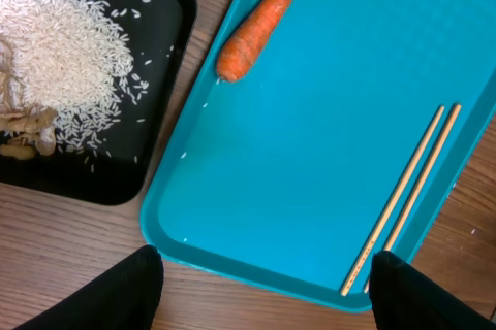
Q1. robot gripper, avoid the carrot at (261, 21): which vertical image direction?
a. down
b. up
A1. a

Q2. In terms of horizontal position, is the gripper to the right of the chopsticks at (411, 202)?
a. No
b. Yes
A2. a

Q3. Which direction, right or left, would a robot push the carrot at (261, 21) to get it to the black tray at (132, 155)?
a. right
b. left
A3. b

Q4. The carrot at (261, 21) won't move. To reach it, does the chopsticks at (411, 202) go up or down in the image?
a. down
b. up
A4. b

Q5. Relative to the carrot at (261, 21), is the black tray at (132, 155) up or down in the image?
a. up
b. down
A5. b

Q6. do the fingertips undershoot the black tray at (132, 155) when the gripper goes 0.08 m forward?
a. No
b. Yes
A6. b

